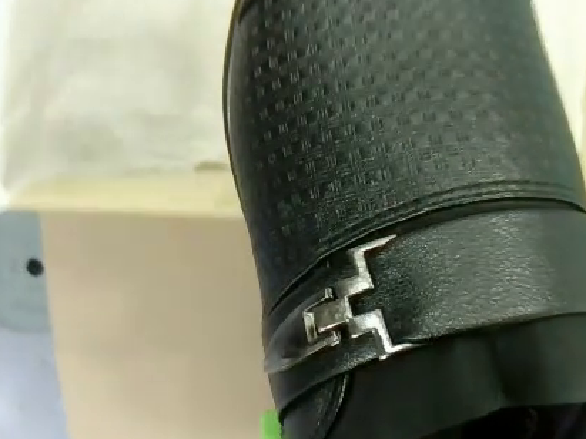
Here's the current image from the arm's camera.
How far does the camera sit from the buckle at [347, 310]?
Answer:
9.5 cm
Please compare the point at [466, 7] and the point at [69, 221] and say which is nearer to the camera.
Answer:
the point at [466, 7]
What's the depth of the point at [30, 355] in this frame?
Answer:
127.8 cm
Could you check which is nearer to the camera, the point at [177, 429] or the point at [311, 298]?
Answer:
the point at [311, 298]
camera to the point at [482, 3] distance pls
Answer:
10.8 cm
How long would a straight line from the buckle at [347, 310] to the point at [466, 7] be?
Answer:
7.3 cm
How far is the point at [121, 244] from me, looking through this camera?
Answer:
36.8 cm
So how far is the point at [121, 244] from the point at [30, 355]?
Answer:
114.9 cm
